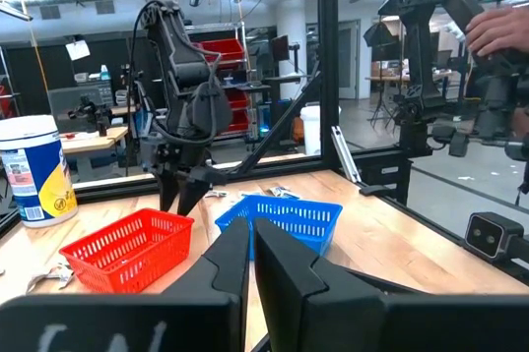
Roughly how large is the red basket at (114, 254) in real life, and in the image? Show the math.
Real size ≈ 15.9 cm
Opposite edges: (79, 280), (191, 224)
Apparent size = √((191 − 79)² + (280 − 224)²) = 125 px
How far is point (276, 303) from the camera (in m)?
0.078
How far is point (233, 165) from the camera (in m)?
0.847
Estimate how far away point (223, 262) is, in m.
0.072
